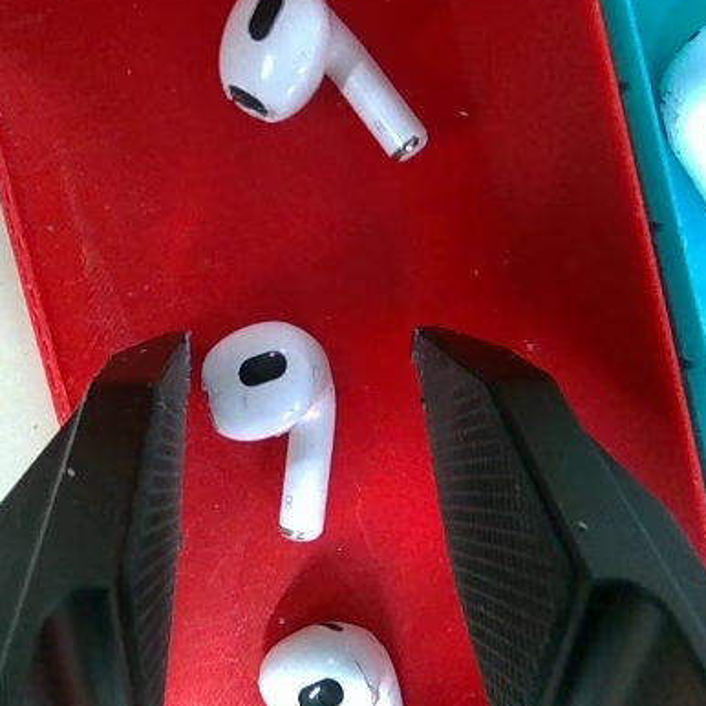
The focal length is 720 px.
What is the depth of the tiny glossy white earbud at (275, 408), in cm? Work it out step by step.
Real size ≈ 3.3 cm
Edge pixels: (252, 327), (312, 538)
Size in pixels = sqrt((312 - 252)^2 + (538 - 327)^2) = 219 px
Depth = focal length * real size / size in pixels = 720 * 3.3 / 219 = 10.8 cm
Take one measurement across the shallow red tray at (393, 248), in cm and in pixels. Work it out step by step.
Real size ≈ 8.4 cm
Edge pixels: (36, 327), (639, 194)
Size in pixels = sqrt((639 - 36)^2 + (327 - 194)^2) = 617 px
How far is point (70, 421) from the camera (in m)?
0.074
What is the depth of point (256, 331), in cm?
10.4
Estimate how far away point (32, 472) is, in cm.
6.9
